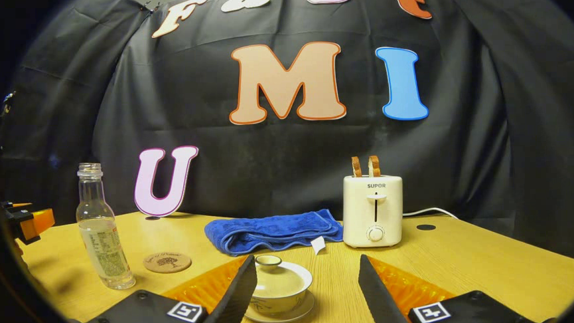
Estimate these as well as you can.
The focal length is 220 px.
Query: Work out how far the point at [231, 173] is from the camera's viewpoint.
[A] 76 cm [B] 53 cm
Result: A
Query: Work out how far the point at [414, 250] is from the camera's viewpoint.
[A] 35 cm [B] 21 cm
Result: A
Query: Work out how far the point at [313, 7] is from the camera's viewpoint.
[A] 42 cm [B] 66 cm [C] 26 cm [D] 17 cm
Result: B
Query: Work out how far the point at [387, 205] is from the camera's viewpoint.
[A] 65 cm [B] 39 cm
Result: B
